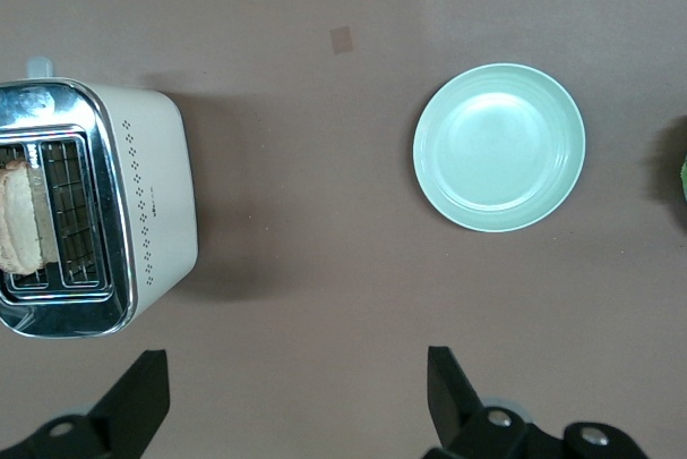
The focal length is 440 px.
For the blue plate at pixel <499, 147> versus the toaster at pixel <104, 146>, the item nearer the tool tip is the toaster.
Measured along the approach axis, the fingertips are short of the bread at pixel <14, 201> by 22 cm.
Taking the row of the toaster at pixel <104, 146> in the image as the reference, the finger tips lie below it.
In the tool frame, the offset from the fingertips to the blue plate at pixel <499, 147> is 22 cm right, 8 cm up and 38 cm forward.
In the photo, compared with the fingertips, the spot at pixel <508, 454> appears lower.
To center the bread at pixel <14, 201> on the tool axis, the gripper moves 26 cm left and 4 cm up.
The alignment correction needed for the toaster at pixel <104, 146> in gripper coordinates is 19 cm left and 8 cm up.
